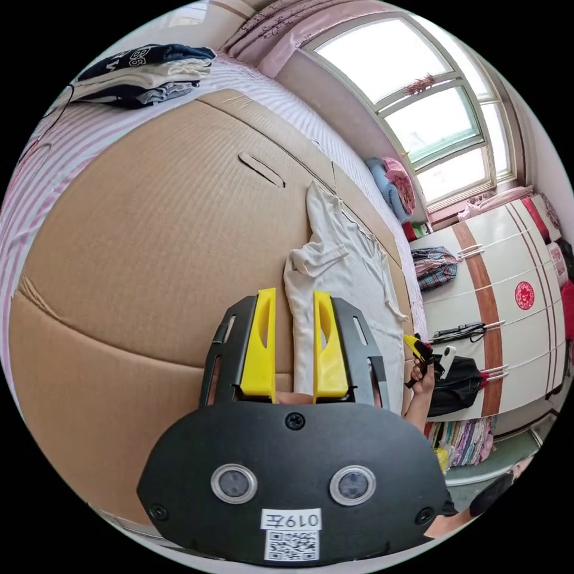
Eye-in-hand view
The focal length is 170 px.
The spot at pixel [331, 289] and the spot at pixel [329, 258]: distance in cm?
8.4 centimetres

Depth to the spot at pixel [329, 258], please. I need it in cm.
43.3 centimetres

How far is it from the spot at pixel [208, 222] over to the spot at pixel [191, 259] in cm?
7.5 centimetres

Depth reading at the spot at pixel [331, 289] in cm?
41.6 centimetres

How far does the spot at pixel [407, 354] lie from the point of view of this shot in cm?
79.5 centimetres

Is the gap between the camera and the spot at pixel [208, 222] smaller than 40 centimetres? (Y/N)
Y

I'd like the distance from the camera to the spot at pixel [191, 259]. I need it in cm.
21.4 centimetres

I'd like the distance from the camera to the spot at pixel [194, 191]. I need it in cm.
23.5 centimetres

